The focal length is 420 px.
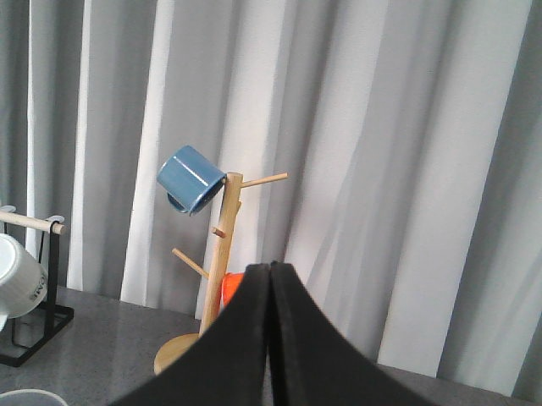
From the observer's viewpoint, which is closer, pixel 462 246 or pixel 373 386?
pixel 373 386

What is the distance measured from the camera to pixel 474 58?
560 mm

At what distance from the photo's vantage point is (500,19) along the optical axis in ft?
1.78

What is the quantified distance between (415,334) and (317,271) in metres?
0.18

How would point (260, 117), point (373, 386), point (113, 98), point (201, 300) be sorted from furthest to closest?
point (201, 300) → point (113, 98) → point (260, 117) → point (373, 386)

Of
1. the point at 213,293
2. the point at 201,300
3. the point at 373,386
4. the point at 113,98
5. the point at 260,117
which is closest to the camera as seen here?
the point at 373,386

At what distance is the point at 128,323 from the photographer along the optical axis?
0.67m

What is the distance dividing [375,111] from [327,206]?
157 mm

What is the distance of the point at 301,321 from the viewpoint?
0.268 feet

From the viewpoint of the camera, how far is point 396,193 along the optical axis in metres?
0.65

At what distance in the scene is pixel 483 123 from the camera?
57.1 cm

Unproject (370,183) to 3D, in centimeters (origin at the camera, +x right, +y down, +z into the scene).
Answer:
(15.4, -1.5, 62.6)

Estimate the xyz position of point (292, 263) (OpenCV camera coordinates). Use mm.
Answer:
(40, 116, 684)

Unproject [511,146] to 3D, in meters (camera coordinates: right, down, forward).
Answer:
(0.346, -0.066, 0.599)

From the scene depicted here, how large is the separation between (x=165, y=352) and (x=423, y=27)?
1.917ft

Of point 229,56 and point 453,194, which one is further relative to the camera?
point 229,56

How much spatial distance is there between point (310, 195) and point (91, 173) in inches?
14.33

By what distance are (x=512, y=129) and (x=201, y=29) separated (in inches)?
18.77

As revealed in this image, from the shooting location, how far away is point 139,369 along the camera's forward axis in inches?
22.80

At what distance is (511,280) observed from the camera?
24.39 inches

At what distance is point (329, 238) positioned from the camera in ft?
2.12

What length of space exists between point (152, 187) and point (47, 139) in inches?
7.69

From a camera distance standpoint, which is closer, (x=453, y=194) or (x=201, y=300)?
(x=453, y=194)
